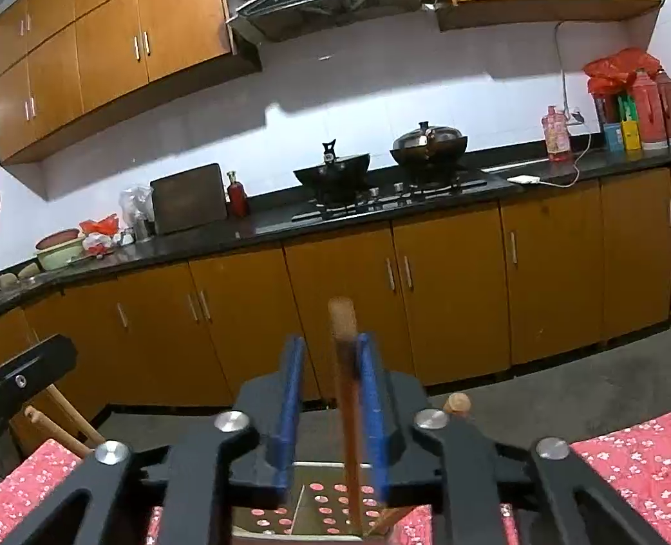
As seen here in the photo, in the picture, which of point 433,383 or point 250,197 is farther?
point 250,197

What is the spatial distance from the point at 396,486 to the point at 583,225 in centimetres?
147.2

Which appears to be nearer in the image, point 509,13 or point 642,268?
point 642,268

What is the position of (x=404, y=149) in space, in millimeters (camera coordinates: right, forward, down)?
(267, 1477, -474)

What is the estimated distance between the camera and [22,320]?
1.310 metres

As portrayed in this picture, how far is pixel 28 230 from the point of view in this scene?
192.4cm

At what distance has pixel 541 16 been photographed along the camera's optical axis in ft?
4.629

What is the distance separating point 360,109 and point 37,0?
2001 mm

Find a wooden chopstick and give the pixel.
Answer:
(349, 405)

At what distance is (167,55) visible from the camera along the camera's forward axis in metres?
1.409

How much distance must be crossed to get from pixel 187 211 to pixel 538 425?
183.2 cm

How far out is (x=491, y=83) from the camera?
163.3 cm

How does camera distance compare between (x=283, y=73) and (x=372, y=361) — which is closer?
(x=372, y=361)

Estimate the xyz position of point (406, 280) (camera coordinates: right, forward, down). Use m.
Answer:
(0.244, 1.368, 0.030)

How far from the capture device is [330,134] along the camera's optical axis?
1.798 metres

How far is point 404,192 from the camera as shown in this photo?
144.8cm

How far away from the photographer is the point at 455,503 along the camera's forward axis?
58mm

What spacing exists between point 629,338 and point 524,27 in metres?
1.541
